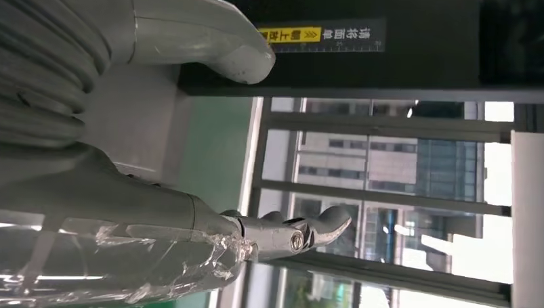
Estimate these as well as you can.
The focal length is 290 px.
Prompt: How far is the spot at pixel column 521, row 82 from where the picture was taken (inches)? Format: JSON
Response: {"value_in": 13.0}

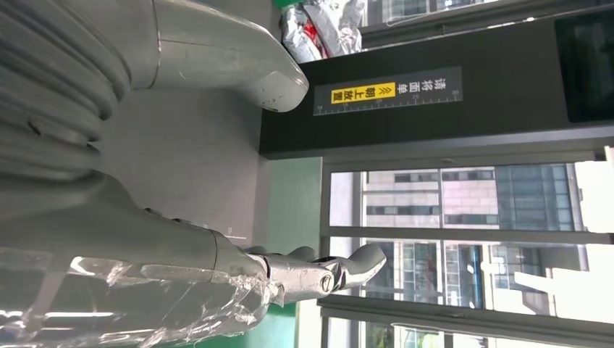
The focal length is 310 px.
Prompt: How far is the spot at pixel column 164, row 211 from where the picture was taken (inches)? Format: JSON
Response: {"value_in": 13.3}

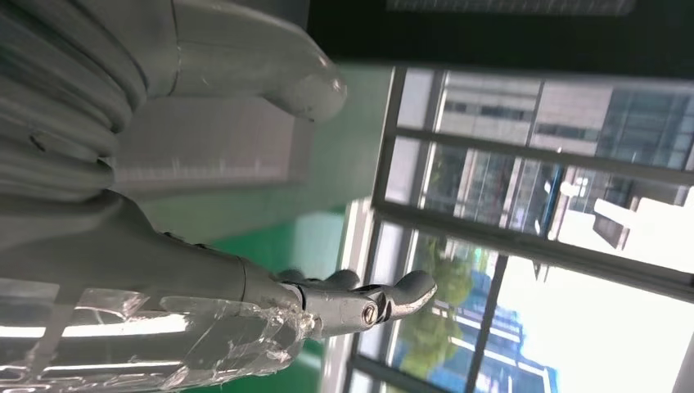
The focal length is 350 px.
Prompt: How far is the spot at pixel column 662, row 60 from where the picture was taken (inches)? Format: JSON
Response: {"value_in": 11.0}

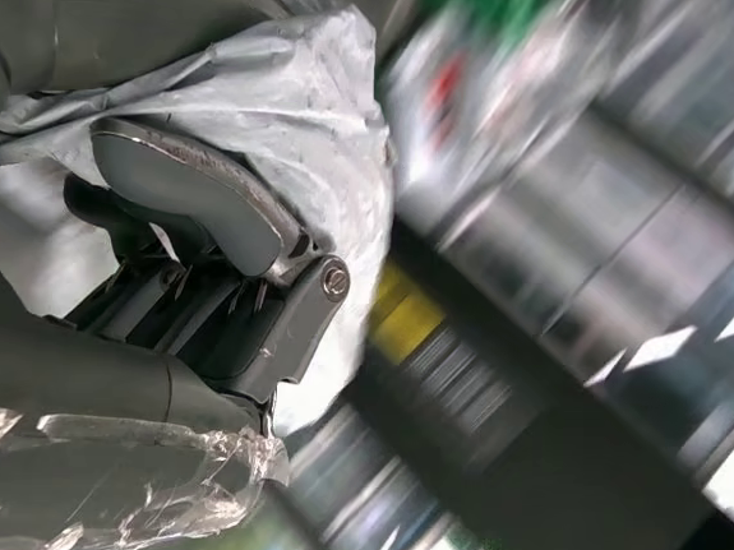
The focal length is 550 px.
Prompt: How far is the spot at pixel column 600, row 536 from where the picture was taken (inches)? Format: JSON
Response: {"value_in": 13.9}

